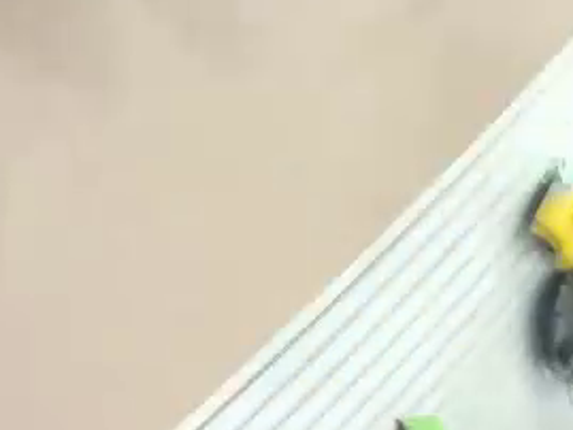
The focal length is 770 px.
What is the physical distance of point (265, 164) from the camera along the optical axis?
53.0 cm

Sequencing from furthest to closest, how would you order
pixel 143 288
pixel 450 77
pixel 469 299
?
pixel 469 299 → pixel 450 77 → pixel 143 288

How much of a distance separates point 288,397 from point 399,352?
0.495 feet

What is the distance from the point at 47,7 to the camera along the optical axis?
0.425 m

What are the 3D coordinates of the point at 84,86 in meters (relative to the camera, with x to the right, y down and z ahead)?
(-0.119, -0.077, 0.445)

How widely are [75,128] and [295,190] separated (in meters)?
0.169

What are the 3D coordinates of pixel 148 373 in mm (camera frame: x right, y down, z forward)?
(-89, 103, 491)

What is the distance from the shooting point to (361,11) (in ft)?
1.857

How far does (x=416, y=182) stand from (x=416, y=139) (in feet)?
0.112

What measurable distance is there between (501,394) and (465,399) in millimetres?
74

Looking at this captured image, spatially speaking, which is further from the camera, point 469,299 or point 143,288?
point 469,299

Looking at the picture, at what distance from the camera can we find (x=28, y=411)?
1.456 ft

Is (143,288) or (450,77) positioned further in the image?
(450,77)

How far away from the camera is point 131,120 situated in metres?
0.466

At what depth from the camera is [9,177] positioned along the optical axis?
0.423 metres

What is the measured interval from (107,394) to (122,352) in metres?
0.029

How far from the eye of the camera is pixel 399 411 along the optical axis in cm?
84.0

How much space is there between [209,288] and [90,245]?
9.2cm

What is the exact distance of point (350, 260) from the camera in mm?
583

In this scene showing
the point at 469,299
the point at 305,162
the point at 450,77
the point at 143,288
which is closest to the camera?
the point at 143,288

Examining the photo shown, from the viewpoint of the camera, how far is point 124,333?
1.570 feet

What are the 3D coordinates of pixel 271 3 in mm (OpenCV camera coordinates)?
(-8, -145, 519)

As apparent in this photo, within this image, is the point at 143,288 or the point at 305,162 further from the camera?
the point at 305,162
